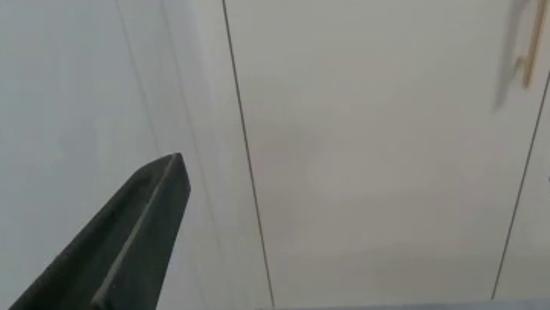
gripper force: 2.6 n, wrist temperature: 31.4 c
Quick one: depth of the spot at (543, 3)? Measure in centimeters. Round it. approx. 52 centimeters
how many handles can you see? there's one handle in view.
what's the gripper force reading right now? the gripper force is 2.6 n.
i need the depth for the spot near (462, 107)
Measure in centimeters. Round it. approx. 62 centimeters
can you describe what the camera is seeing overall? the view is mostly plain, pale flat panels that look like cabinet fronts, split by thin dark seams. part of a handle shows near the top right, and a pointed gripper finger pokes in from the lower left.
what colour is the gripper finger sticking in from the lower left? dark grey, almost black
